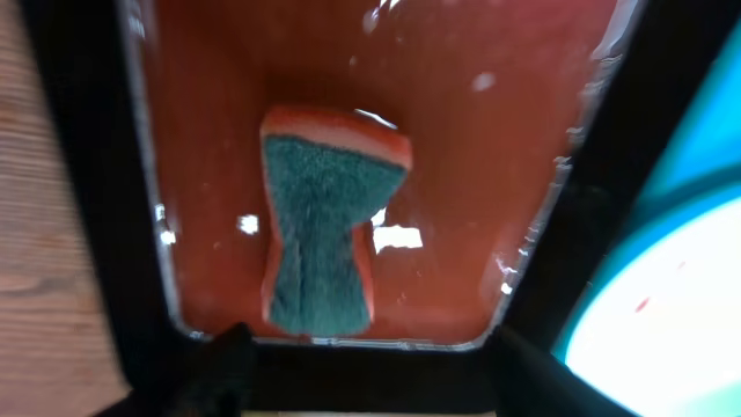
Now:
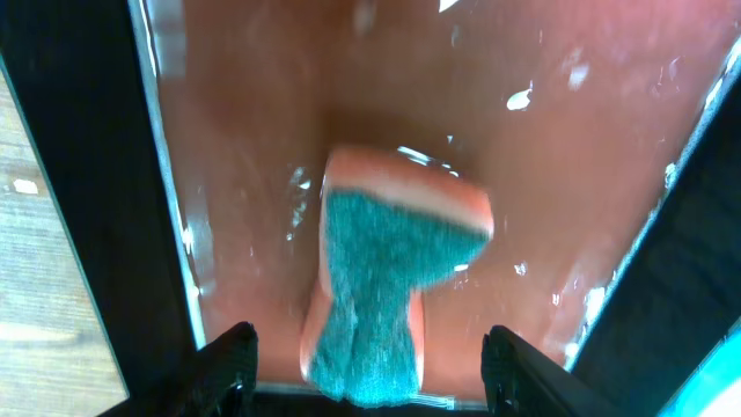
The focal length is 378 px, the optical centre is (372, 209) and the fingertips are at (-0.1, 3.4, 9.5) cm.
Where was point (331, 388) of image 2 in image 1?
[290, 328]
